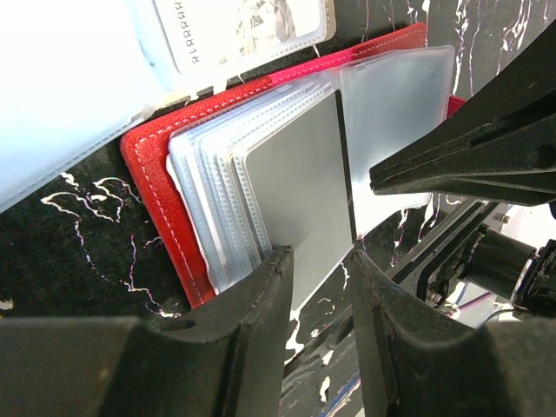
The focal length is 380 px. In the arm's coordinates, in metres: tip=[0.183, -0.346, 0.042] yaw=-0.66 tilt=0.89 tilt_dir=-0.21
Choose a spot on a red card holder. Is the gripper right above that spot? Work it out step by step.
Red card holder: pixel (143, 145)
Spot straight below the gripper: (297, 244)
Gap right in the image ~ -0.046 m
Gap up in the image ~ 0.053 m
Image right, in the arm's axes = (cos(yaw), sin(yaw)) = (cos(-0.66), sin(-0.66)) = (0.790, -0.613)
Image up, in the arm's axes = (-sin(yaw), cos(yaw)) = (0.613, 0.790)
Move = gap right * image right + gap up * image up = -0.046 * (0.790, -0.613) + 0.053 * (0.613, 0.790) = (-0.004, 0.070) m
New position = tip + move = (0.183, -0.346) + (-0.004, 0.070) = (0.179, -0.276) m
Distance to move = sqrt((-0.004)**2 + 0.070**2) = 0.070 m
Lined up (within 0.02 m)? 0.070 >= 0.02, so no
